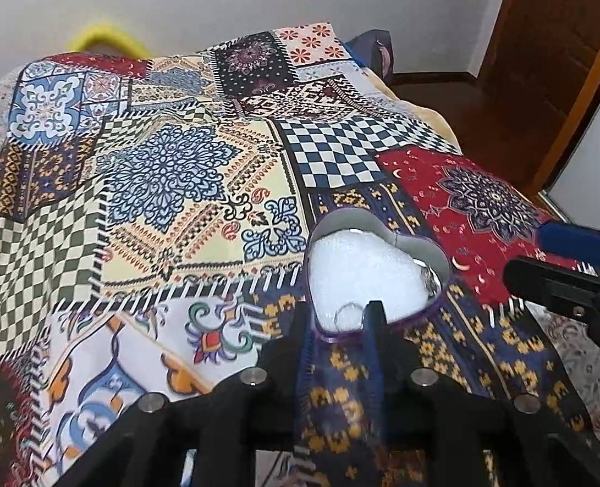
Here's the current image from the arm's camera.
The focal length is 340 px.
Input: Please report the distance between the lens and point x=351, y=392. Measure in centimeters. Round it.
Output: 20 centimeters.
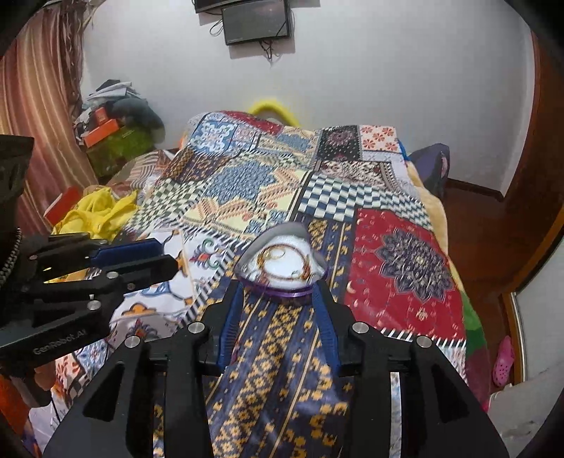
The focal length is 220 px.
Input: Please report the distance between the lens and point x=159, y=237. Measure in centimeters. Round it.
Output: 30 centimeters.
